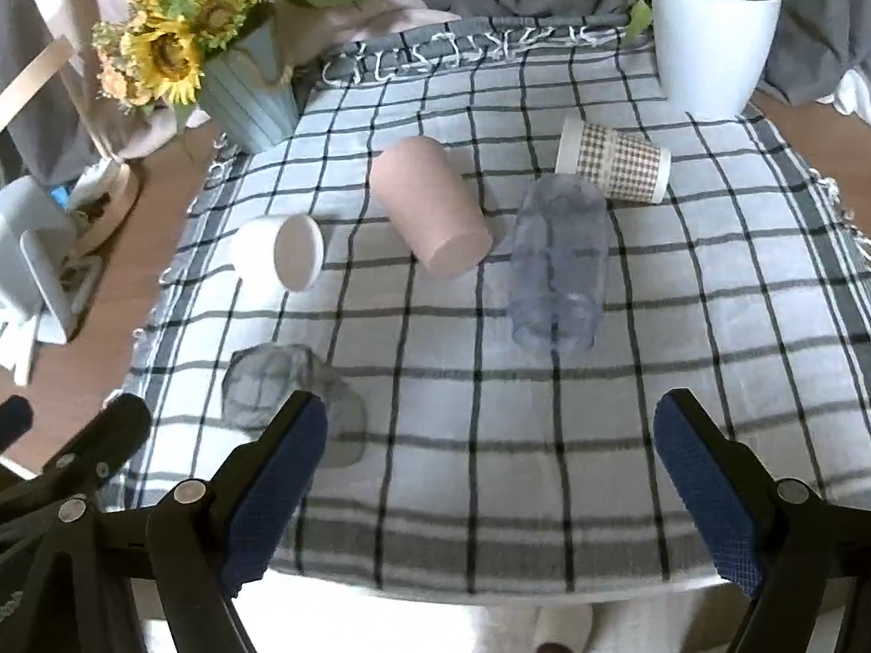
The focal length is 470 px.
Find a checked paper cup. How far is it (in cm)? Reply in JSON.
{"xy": [614, 160], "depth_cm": 36.7}
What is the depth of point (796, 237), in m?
0.352
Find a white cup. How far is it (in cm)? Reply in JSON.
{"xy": [278, 251], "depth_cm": 35.8}
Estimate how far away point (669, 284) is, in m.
0.349
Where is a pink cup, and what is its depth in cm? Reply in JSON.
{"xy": [430, 206], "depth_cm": 35.6}
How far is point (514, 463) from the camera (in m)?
0.286
